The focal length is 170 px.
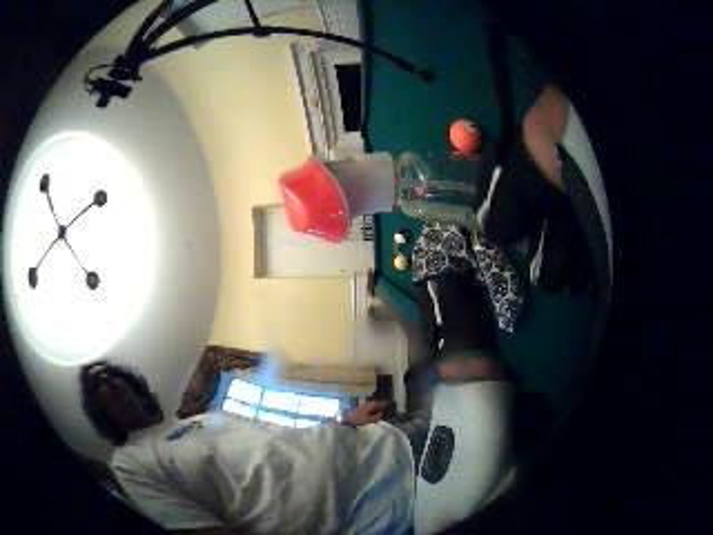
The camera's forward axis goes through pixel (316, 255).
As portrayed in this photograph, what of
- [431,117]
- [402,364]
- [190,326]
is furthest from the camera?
[190,326]

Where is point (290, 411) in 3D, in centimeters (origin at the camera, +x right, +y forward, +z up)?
(-39.3, 207.6, -242.9)

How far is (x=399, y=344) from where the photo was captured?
2.146 metres

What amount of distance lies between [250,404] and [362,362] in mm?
2039

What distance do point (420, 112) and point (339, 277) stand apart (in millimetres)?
2753

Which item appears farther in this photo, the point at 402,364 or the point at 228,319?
the point at 228,319

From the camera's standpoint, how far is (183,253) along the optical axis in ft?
9.354

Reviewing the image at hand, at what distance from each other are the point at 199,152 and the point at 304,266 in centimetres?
319.4

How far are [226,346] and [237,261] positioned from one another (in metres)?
1.831

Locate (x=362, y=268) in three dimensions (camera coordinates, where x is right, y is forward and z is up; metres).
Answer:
(0.800, 2.941, -0.220)

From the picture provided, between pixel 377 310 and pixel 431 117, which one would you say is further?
pixel 377 310

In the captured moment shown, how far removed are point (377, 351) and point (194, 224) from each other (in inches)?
158.06

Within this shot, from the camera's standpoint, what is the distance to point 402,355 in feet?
6.695

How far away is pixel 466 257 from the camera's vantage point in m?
0.206

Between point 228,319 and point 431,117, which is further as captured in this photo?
point 228,319

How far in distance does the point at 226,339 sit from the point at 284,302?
1.449 metres

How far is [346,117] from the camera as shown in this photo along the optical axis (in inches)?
79.00

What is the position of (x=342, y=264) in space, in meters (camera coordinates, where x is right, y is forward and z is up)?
(0.467, 3.074, -0.146)

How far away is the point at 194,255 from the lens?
10.047 feet

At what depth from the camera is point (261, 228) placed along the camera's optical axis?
3748 millimetres

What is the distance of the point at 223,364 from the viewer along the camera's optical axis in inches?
98.84

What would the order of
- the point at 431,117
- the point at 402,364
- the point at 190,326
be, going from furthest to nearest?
the point at 190,326, the point at 402,364, the point at 431,117

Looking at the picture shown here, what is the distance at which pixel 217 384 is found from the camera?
7.936 ft
